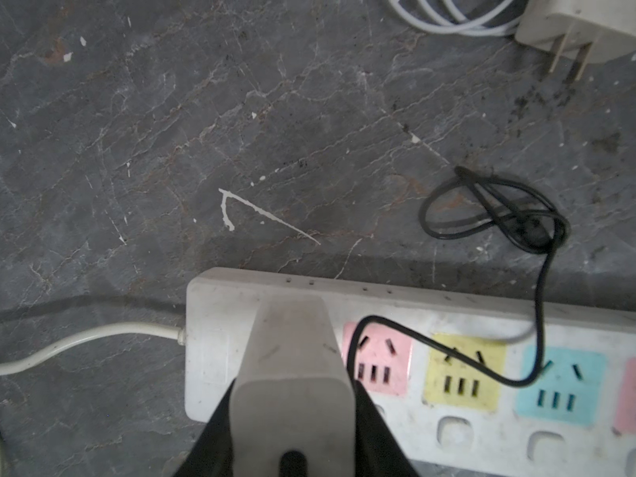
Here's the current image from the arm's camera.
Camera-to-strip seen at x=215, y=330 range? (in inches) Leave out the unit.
5.5
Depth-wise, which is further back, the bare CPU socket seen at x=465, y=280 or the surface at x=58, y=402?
not in this picture
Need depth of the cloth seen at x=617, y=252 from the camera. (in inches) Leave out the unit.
not in this picture
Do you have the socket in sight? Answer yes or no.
yes
